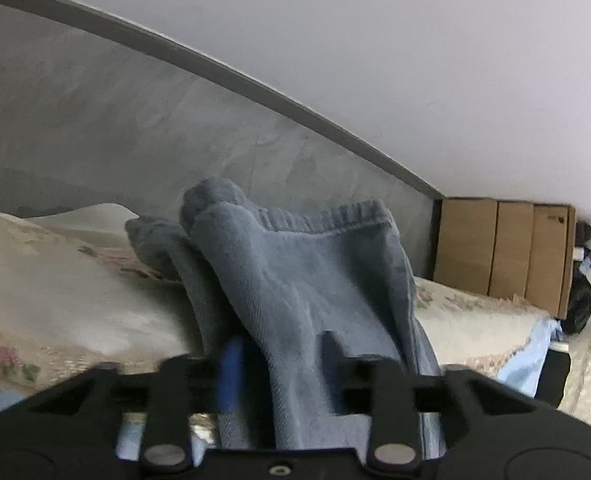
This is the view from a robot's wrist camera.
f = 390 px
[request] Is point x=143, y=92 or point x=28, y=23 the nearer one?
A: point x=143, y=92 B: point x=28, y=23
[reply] B
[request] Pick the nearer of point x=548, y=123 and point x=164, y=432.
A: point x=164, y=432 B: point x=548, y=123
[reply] A
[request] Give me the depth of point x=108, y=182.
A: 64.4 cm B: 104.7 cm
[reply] A
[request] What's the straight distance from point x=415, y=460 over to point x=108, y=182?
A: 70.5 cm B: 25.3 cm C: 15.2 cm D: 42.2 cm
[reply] A
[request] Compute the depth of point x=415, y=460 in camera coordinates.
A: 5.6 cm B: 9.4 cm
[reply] A
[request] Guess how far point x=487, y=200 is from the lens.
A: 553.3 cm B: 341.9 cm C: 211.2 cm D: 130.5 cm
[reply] D
